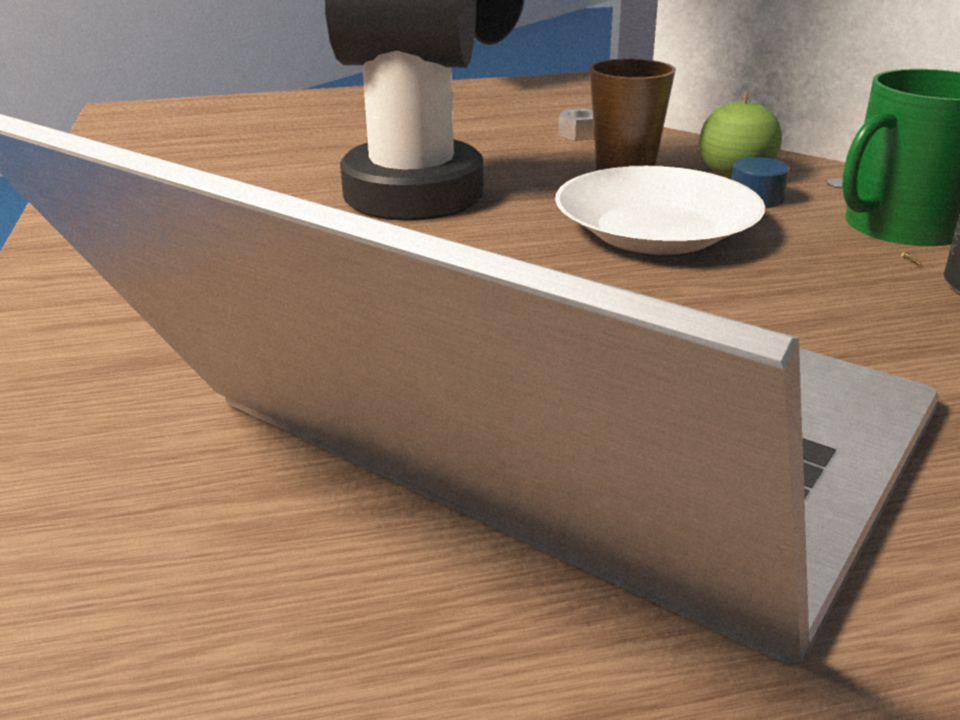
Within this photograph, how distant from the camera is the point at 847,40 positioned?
2.602 feet

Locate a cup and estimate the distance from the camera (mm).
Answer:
(629, 110), 756 mm

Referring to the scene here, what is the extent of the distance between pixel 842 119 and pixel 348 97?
533mm

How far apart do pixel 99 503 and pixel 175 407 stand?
0.082 metres

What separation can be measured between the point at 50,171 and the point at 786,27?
690mm

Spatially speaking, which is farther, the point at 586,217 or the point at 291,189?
the point at 291,189

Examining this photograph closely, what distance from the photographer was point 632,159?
2.565 feet

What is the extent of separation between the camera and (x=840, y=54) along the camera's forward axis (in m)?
0.801

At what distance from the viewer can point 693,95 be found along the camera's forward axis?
903 mm

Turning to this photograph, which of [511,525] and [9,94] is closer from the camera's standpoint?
[511,525]

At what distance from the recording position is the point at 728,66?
86.9 cm

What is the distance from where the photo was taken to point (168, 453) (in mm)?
462

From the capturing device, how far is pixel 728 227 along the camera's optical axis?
0.683 m

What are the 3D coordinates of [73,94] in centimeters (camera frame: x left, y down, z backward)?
(129.1, -84.3, -291.7)

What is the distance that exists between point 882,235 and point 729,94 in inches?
10.34

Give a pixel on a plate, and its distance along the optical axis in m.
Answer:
(659, 207), 0.734 m

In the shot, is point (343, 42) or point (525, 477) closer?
point (525, 477)

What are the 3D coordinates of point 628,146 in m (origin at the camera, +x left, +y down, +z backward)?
(-0.125, -0.180, -0.775)

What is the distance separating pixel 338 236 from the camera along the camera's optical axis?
243 millimetres
